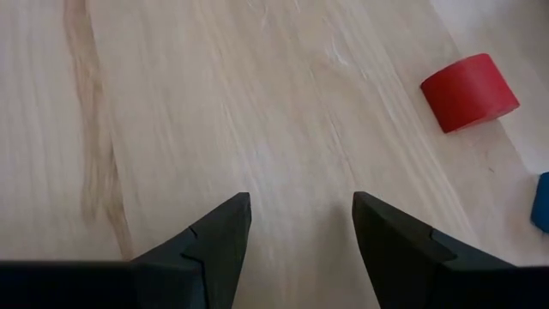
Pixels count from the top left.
**Estimate the distance from the fingertips to the small red block. (in mm)**
93 mm in a straight line.

